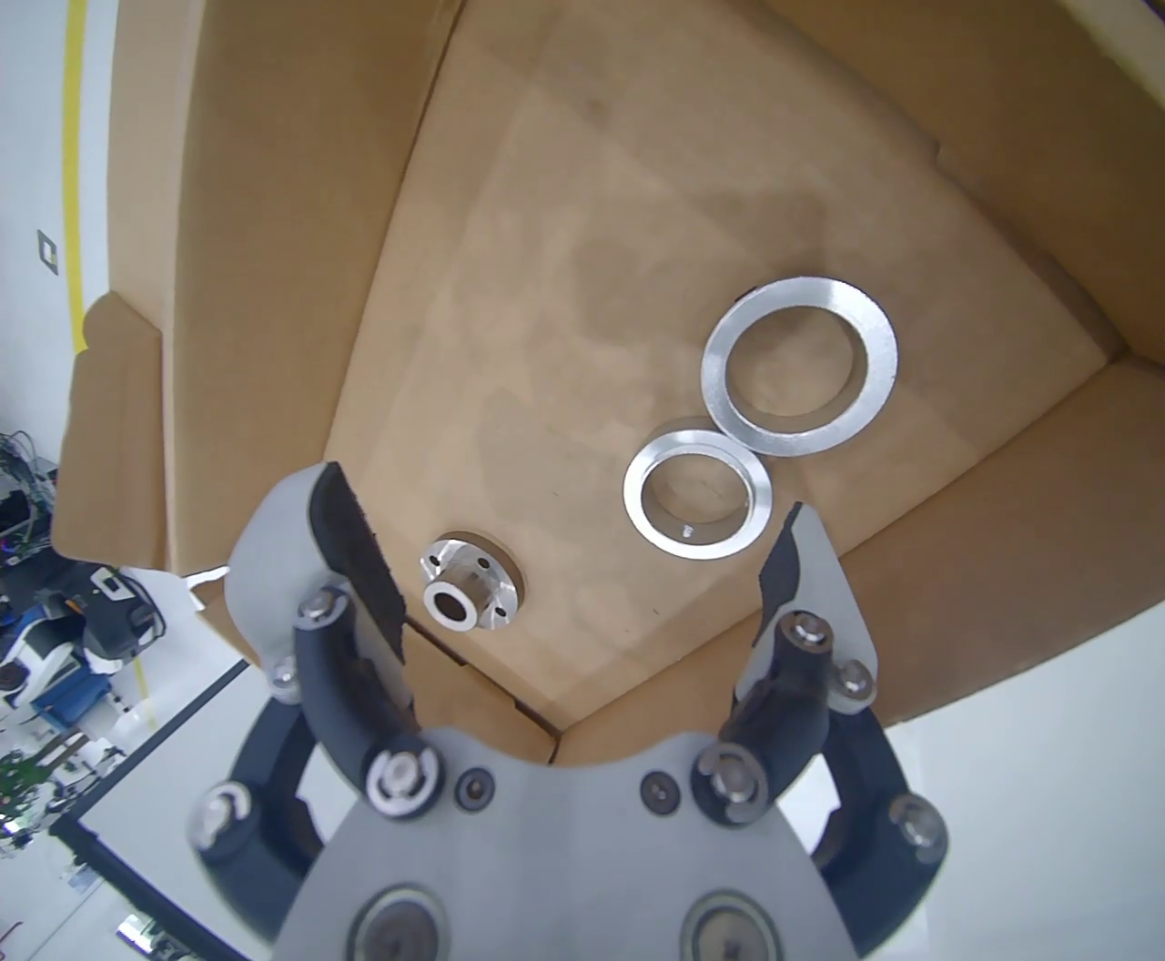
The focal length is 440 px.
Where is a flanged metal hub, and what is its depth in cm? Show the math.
Location: (469, 593)
Endpoints: (425, 585), (522, 578)
Size in the image = √((522 - 425)² + (585 - 578)²) = 97 px
True size ≈ 4.5 cm
Depth = focal length · true size / size in the image = 440 · 4.5 / 97 = 20.4 cm
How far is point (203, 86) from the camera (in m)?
0.09
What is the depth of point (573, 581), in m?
0.20
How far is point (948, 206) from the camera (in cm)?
9.8
